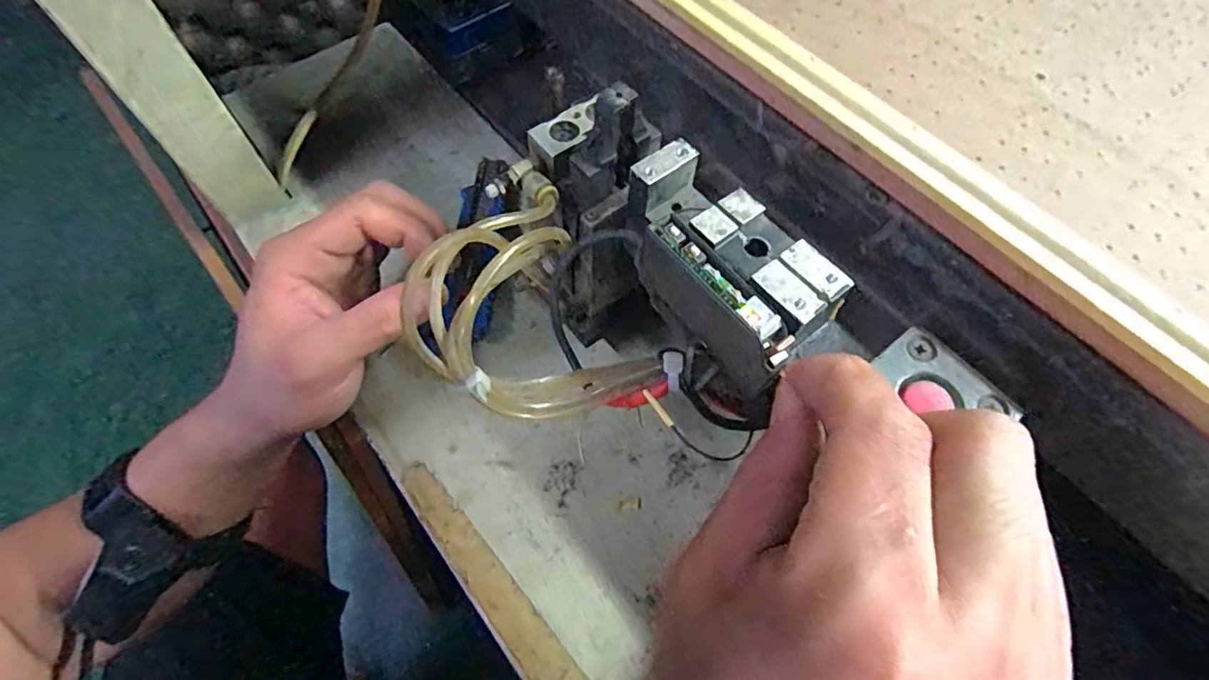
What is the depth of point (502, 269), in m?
0.171
